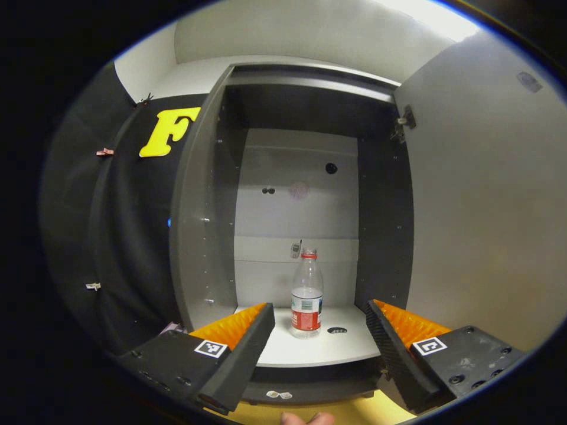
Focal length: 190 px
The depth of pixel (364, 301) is 16 inches.
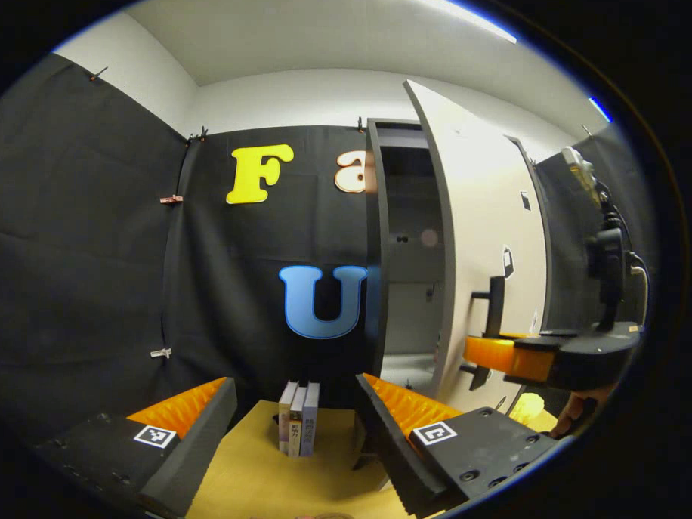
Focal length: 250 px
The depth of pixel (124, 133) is 19 inches.
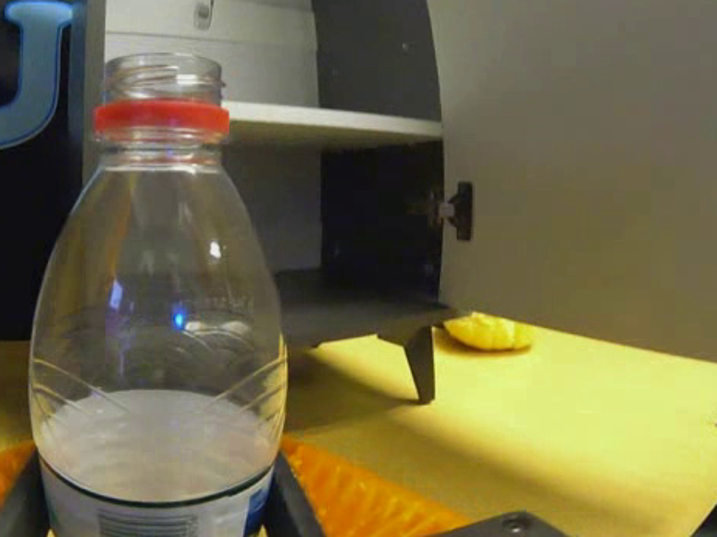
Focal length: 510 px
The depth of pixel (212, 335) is 4 inches.
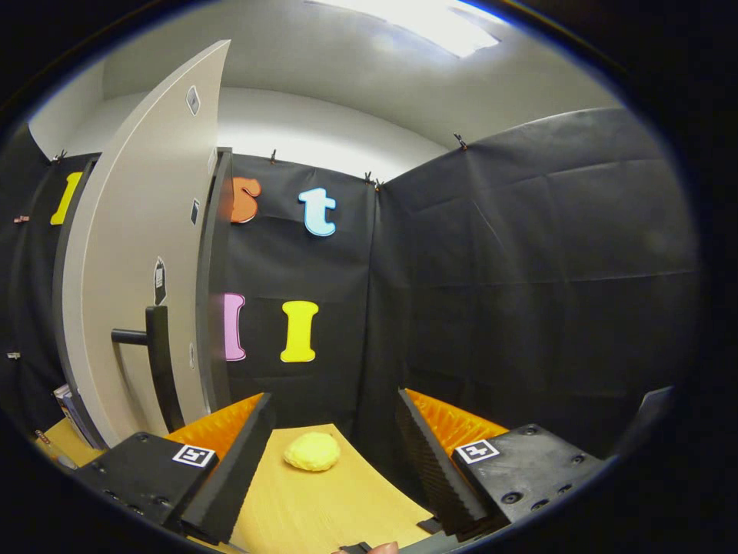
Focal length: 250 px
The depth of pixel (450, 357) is 26 inches.
